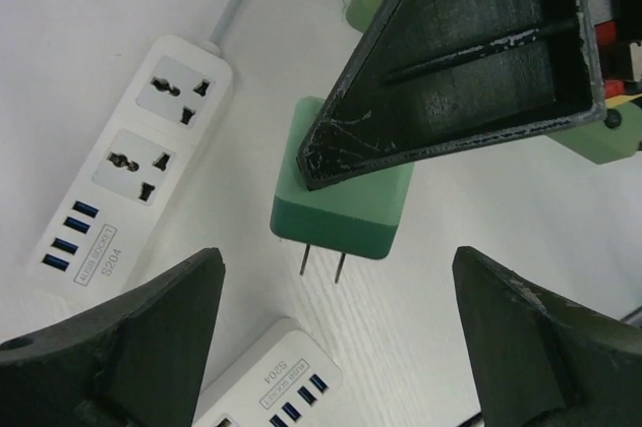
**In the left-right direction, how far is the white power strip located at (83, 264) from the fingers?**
13.5 cm left

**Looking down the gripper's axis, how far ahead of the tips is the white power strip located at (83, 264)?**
4.2 cm

